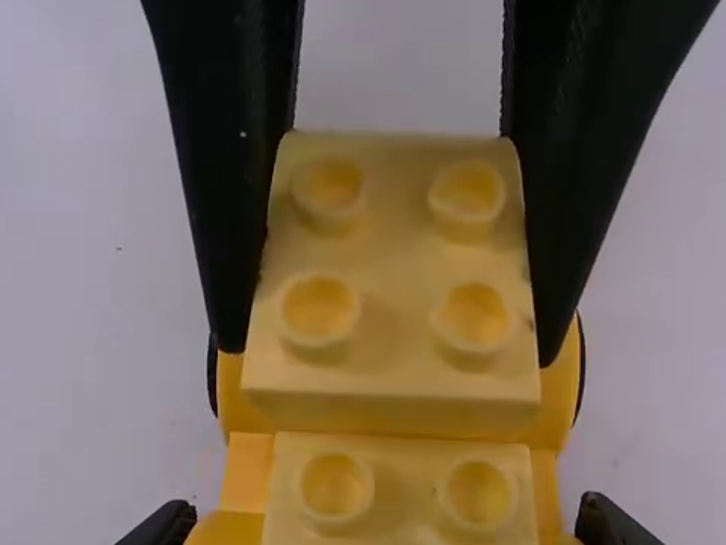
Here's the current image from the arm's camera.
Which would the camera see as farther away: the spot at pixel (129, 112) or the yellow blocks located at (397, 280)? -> spot at pixel (129, 112)
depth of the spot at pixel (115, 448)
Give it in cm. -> 10.9
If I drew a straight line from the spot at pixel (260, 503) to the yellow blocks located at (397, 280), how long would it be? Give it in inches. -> 1.4
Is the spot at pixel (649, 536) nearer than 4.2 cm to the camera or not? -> No
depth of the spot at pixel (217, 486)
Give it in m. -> 0.105
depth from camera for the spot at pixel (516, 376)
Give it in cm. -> 6.7
